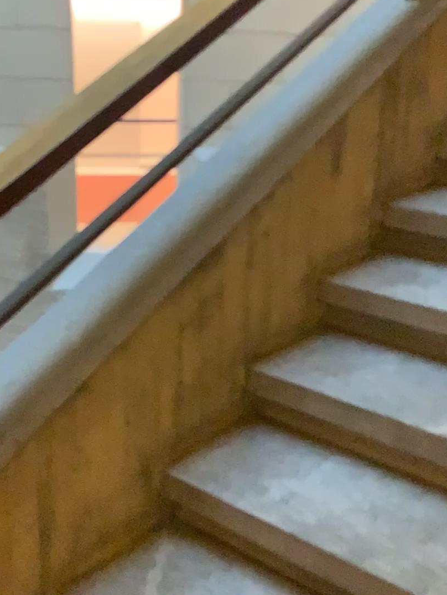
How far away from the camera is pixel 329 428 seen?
2.06 meters

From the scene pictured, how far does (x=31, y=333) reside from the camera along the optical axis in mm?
1865

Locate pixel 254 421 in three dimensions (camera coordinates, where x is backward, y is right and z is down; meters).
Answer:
(-2.20, 0.08, 0.31)

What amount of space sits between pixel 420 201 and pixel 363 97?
417 millimetres

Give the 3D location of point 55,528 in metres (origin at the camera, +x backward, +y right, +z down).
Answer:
(-1.77, -0.34, 0.47)

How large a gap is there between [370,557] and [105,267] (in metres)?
0.84

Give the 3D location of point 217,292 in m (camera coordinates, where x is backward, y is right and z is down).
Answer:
(-2.03, -0.01, -0.01)

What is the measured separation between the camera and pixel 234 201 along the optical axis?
6.79ft

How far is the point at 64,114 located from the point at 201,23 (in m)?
0.44

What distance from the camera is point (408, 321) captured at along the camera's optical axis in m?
2.23

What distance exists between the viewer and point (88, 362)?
1.76 meters

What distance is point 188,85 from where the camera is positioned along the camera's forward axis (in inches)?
79.6

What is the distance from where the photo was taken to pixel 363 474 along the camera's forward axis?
6.54 ft

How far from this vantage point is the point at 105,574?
1856 mm

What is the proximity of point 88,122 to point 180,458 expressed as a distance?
81cm

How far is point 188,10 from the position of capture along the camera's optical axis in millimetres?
1943
